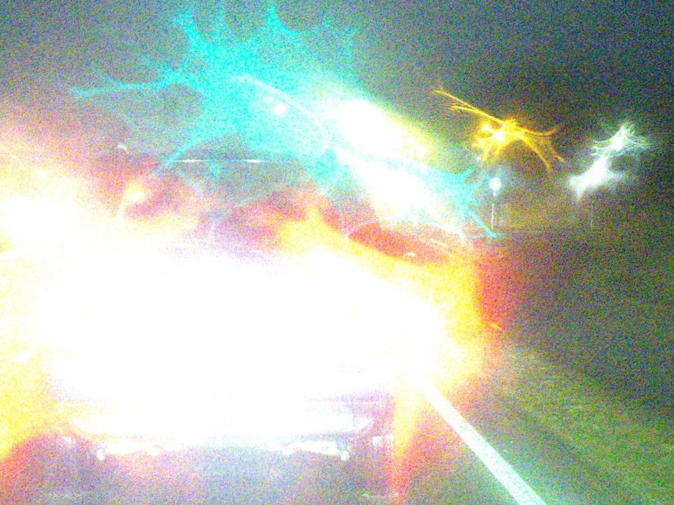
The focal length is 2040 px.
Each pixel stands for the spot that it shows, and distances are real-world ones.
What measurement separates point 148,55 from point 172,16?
858 mm

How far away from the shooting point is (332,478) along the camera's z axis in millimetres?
9057

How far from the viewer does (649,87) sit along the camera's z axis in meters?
80.0

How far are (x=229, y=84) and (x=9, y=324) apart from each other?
1.47m

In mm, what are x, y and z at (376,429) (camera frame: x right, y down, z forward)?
(176, 779, 9084)

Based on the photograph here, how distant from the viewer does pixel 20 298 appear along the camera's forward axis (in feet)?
29.6

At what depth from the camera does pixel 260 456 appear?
9010 millimetres

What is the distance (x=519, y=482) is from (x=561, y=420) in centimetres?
203

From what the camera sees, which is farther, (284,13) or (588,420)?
(588,420)

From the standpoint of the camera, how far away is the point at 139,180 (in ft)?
29.8

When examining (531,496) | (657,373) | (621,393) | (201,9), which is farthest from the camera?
(657,373)

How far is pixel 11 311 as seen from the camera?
8.97m

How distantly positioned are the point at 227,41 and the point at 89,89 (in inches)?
26.4

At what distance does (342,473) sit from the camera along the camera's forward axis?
898 centimetres

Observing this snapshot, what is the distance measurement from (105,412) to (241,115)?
56.4 inches

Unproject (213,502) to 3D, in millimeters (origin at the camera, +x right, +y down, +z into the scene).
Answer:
(-549, 1105, 9078)

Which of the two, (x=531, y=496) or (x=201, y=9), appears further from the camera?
(x=531, y=496)

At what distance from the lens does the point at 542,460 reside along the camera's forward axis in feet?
36.9

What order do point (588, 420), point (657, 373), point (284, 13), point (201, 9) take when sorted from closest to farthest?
point (201, 9) < point (284, 13) < point (588, 420) < point (657, 373)

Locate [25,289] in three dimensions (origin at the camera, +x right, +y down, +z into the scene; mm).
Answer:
(-1386, 164, 9056)

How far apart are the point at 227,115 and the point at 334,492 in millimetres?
1734

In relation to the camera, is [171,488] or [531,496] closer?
[171,488]

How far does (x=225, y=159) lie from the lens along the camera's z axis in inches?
362
